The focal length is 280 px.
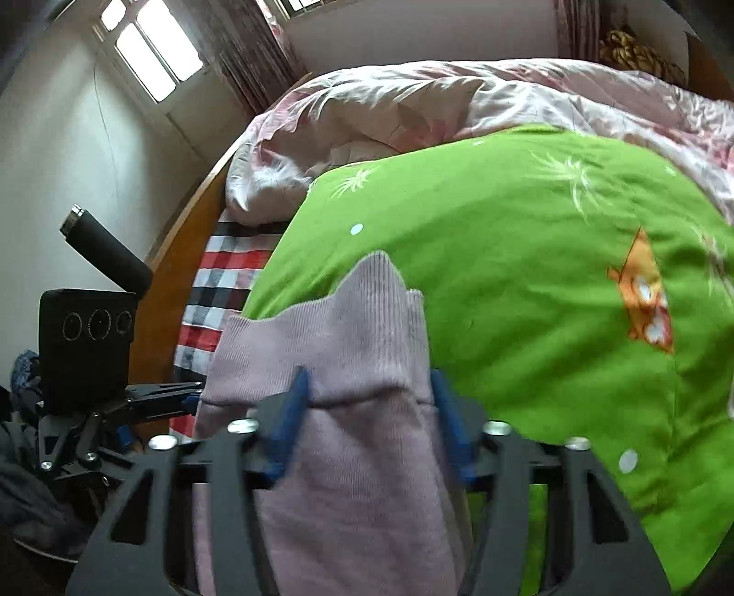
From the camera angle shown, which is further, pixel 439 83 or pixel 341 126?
pixel 341 126

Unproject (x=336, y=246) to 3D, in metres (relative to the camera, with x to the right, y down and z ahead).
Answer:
(-0.021, -0.038, 0.184)

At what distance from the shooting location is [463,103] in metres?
0.347

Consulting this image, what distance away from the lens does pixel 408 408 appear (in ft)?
0.299

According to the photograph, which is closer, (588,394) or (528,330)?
(588,394)

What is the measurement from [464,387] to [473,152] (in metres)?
0.176

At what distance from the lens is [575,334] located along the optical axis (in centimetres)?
9.4

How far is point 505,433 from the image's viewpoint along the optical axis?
71 millimetres

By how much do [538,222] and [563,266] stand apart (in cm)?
3.0

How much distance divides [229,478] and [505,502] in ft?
0.214

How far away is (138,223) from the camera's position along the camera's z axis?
1.526m

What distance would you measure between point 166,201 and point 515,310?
2440 mm

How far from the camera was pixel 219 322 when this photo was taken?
0.431m

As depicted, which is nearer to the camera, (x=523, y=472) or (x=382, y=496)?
(x=523, y=472)

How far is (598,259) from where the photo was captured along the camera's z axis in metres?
0.102

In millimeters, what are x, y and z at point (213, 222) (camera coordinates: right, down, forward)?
(-334, -177, 528)

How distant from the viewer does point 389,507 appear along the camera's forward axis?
0.082m
